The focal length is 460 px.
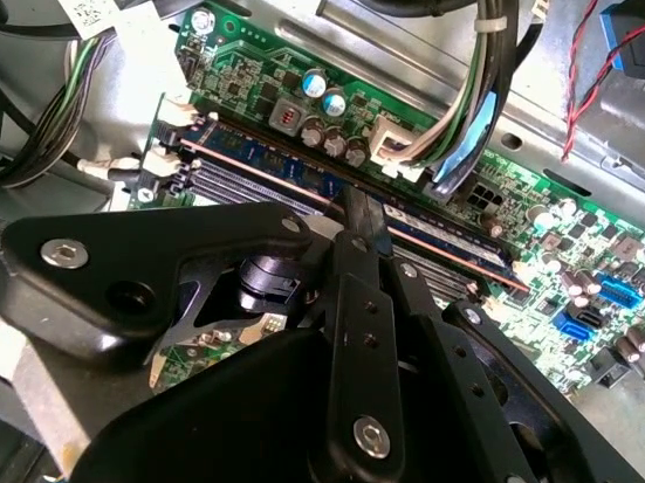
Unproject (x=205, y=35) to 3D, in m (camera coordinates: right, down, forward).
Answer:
(-0.041, -0.072, 0.161)

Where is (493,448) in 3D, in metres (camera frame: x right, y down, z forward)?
(0.026, 0.031, 0.069)

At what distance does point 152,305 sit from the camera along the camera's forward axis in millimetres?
71

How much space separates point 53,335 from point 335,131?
4.89 inches

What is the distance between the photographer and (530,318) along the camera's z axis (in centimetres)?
22.0

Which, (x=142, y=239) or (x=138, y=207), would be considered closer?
(x=142, y=239)

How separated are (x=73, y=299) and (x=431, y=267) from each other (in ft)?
0.519

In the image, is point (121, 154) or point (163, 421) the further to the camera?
point (121, 154)

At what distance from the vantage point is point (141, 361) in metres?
0.070

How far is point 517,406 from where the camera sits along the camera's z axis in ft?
0.327

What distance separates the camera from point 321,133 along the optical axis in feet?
0.543

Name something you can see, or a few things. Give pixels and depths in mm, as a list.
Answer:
- ram (429, 240): 179 mm

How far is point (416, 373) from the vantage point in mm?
91

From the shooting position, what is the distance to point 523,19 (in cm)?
16.5

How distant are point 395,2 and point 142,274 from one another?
13.0 centimetres

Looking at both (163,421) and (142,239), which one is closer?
(163,421)

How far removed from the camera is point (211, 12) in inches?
6.22

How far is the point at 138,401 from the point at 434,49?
0.158 m
